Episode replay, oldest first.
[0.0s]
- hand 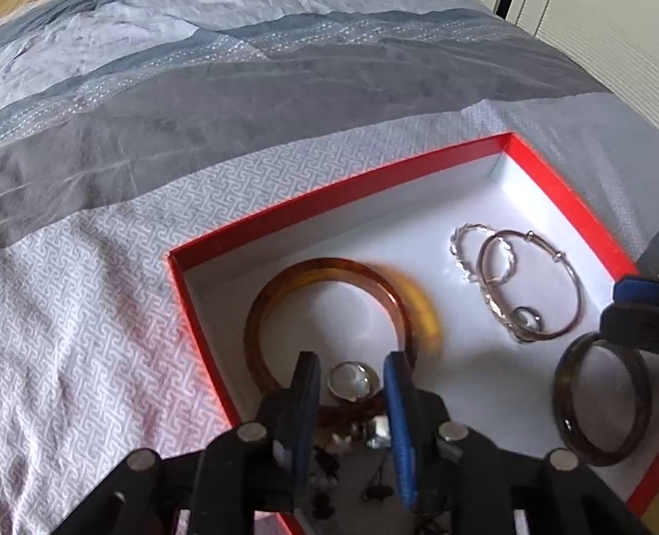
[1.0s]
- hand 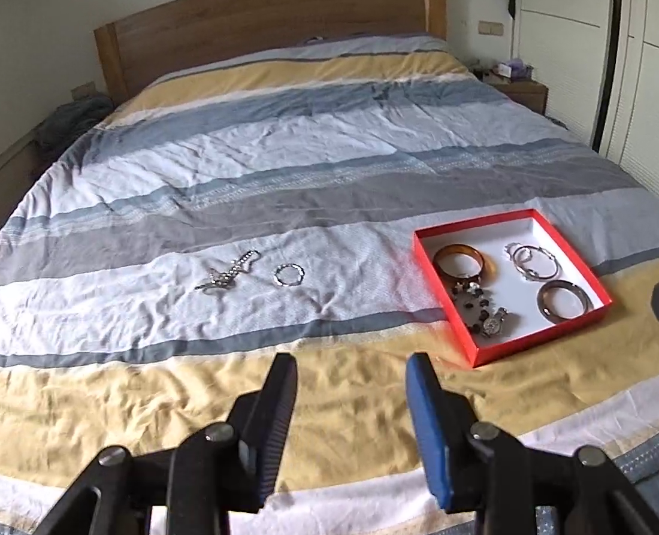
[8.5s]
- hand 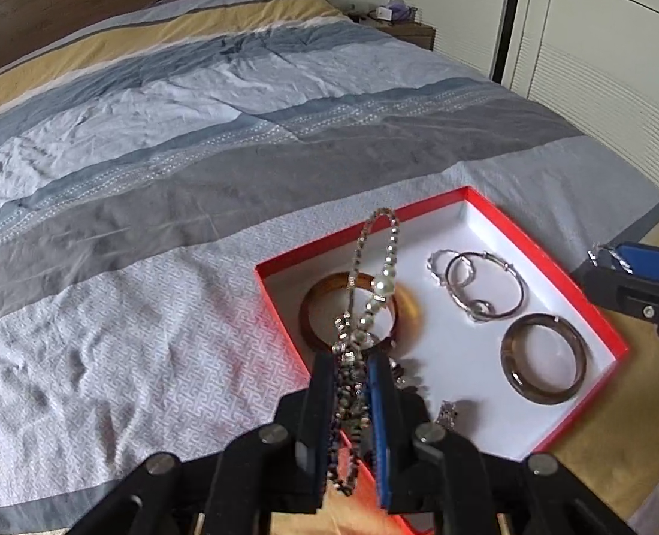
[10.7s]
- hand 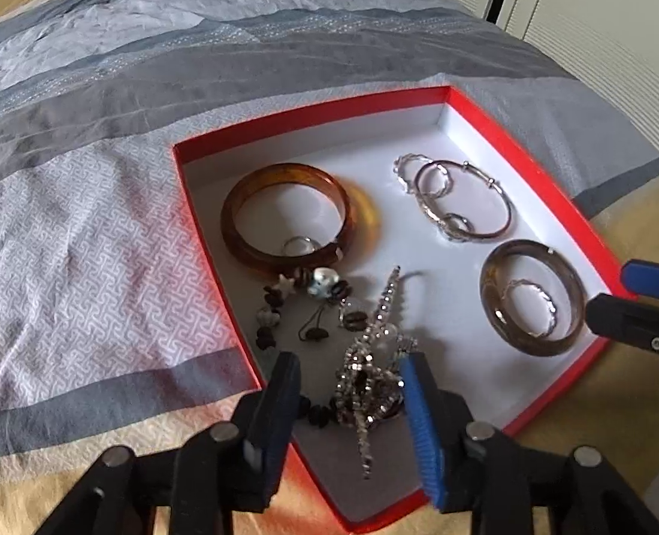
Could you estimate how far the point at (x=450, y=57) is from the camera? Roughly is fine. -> 37 cm.
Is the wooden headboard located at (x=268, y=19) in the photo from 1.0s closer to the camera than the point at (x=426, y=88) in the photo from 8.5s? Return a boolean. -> False
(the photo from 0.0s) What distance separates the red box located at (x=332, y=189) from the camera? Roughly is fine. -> 16 cm.
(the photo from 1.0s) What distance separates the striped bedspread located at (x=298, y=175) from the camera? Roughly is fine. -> 73 cm.
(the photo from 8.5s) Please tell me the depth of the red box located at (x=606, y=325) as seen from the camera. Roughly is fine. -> 22 cm.
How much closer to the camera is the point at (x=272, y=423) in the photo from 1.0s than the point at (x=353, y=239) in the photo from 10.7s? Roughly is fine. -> 12 cm.
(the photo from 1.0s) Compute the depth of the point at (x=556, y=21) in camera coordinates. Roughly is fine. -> 130 cm.
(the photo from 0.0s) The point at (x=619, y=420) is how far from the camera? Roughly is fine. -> 14 cm.
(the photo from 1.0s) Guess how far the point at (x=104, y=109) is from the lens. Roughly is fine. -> 158 cm.
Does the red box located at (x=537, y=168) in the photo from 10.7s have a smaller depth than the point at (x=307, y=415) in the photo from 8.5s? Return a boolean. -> False
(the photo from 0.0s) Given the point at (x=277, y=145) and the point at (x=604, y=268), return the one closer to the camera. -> The point at (x=604, y=268).
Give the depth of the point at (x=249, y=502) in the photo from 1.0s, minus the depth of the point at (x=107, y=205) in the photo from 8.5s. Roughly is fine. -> -30 cm.
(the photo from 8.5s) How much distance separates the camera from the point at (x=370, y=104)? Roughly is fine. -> 53 cm.
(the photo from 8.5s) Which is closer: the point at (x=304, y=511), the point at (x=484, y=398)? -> The point at (x=304, y=511).
